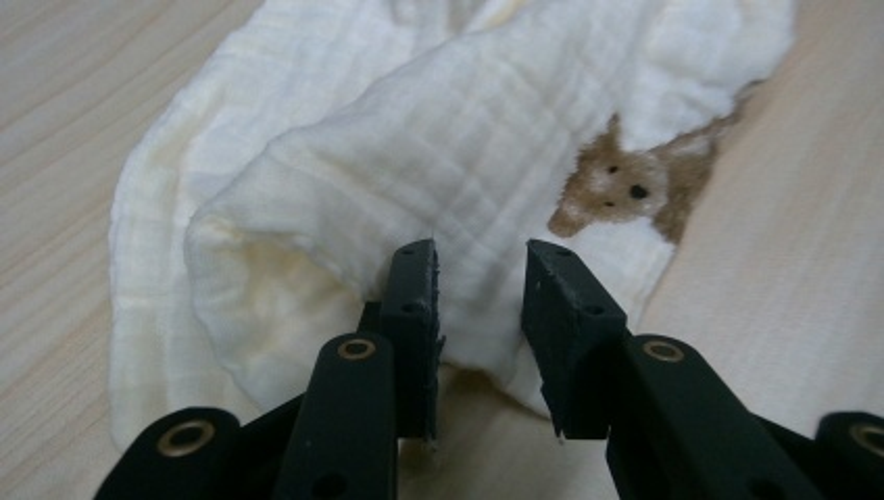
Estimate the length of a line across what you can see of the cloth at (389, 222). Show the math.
Physical size ~ 15.1 cm
Opposite edges: (113, 222), (684, 222)
Size in pixels = 684 - 113 = 571 px
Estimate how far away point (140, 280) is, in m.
0.104
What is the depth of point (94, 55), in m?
0.159
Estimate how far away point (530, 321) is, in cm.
9.4
